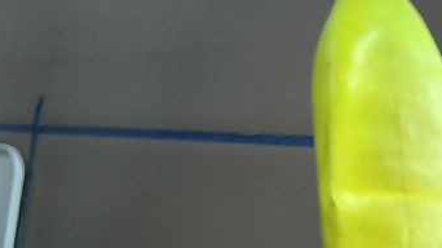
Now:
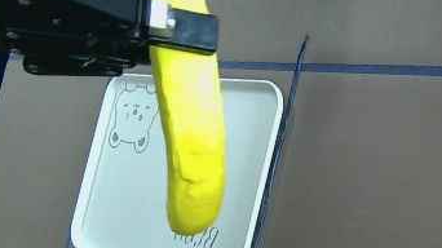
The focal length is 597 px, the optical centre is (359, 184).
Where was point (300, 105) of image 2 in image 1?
[39, 169]
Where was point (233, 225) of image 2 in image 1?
out of view
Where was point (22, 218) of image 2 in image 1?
out of view
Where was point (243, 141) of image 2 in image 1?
out of view
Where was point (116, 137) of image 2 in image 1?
out of view
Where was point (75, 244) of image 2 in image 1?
out of view
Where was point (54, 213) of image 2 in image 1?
out of view
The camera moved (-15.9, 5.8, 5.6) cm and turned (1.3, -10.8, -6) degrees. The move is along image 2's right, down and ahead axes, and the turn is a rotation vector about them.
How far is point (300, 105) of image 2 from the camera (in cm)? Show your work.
Same point in image 1: (39, 169)
Lens distortion: small
Without the rotation = (39, 169) rotated by (-1.3, 10.8, 6) degrees = (174, 158)
Shift in x = 174 - 300 = -126 px
Pixels from centre = 174 - 359 = -185 px
Depth = (focal length × move right - pixels from centre × move ahead) / shift = (597 × (-15.9) - (-185) × 5.6) / (-126) = (-9492.3 - (-1036)) / (-126) = -8456.3 / (-126) = 67.1 cm
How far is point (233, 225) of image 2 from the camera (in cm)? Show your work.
Same point in image 1: out of view, so can't triangulate
Estimated depth ≈ 70.4 cm
